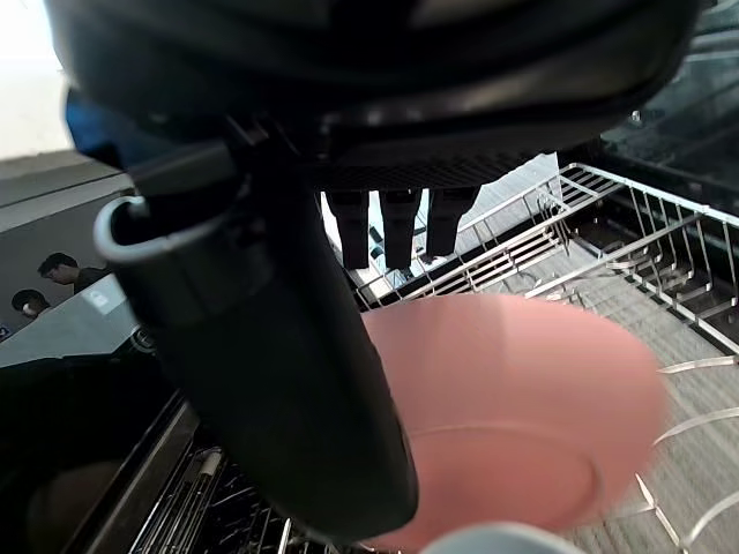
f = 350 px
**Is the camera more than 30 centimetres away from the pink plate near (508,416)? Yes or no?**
No.

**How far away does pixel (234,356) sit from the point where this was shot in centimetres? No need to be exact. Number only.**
6

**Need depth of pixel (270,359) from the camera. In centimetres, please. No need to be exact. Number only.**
6

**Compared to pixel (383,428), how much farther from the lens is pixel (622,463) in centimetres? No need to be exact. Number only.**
7

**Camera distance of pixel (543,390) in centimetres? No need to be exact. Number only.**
14

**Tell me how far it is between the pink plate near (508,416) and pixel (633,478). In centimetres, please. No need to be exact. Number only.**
6

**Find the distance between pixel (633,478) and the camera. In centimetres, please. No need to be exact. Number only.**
14

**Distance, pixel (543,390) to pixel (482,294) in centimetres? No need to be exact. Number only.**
4

